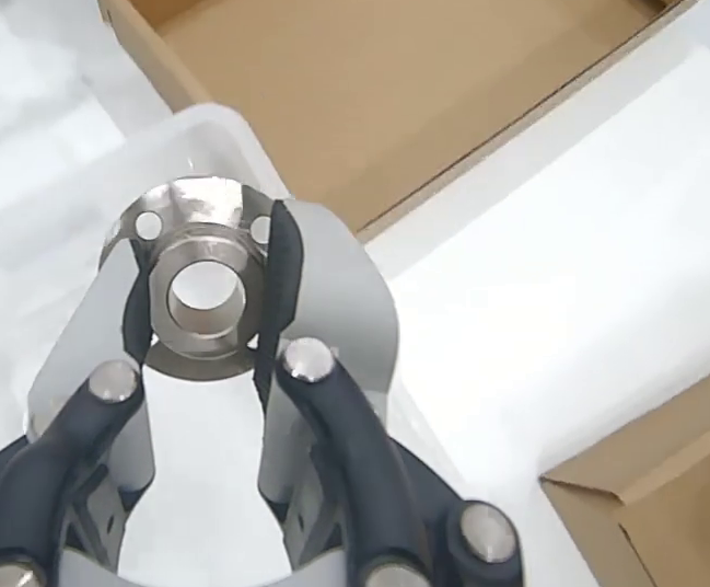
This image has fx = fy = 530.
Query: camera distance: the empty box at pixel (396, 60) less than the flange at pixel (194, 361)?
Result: no
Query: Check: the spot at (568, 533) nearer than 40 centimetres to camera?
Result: yes
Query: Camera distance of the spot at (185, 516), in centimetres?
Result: 27.1 centimetres
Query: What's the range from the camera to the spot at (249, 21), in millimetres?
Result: 318 millimetres
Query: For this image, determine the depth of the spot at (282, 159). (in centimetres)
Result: 30.5 centimetres
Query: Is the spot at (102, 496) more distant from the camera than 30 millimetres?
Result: yes
